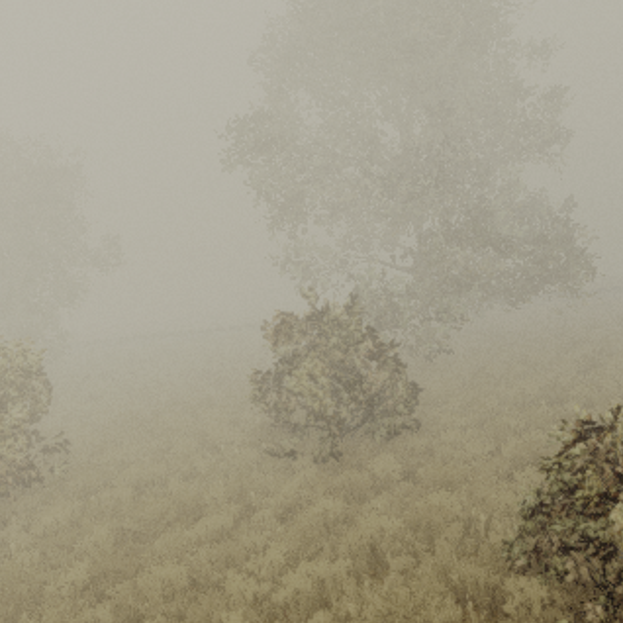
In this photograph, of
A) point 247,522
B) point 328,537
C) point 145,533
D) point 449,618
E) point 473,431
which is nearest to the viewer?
point 449,618

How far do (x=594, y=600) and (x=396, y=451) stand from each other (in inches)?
244

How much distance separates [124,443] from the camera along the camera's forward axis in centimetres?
1599

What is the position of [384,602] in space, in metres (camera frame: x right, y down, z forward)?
(0.79, 2.97, 7.14)

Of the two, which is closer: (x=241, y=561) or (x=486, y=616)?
(x=486, y=616)

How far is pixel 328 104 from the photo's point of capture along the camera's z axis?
26371 millimetres

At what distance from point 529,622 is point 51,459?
483 inches

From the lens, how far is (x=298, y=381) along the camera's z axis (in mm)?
12696

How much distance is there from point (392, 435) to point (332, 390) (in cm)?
176

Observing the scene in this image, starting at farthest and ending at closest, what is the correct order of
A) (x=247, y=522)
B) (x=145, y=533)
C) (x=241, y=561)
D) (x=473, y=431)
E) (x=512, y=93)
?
1. (x=512, y=93)
2. (x=473, y=431)
3. (x=247, y=522)
4. (x=145, y=533)
5. (x=241, y=561)

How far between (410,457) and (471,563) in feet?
14.1

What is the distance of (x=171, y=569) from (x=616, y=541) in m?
5.34

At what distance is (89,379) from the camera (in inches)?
1033

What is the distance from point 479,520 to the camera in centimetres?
986

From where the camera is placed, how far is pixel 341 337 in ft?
42.8

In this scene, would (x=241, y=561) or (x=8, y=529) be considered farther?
(x=8, y=529)

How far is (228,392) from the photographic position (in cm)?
2192

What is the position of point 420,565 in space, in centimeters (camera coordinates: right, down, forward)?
(137, 305, 834)

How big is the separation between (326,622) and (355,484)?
14.6 feet

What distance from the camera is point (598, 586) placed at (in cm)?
738

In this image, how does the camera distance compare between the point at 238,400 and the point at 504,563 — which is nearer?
the point at 504,563
